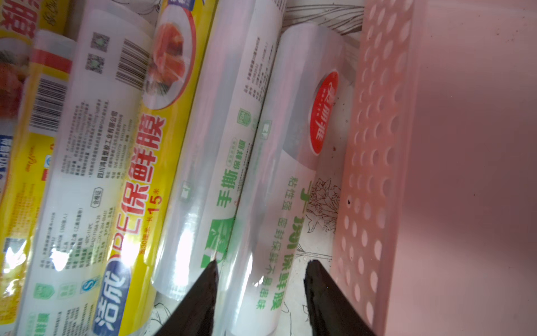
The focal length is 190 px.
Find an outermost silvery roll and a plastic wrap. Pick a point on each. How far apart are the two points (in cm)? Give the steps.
Outermost silvery roll: at (247, 25), depth ≈ 12.0 cm
Plastic wrap: at (90, 155), depth ≈ 12.7 cm
Difference across the image ≈ 13.2 cm
Depth difference = 12.7 - 12.0 = 0.7 cm
Straight-line distance = sqrt(difference across the image^2 + depth difference^2) = sqrt(13.2^2 + 0.7^2) = 13.2 cm
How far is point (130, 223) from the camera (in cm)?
13.0
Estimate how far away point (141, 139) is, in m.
0.131
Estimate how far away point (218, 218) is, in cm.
12.2
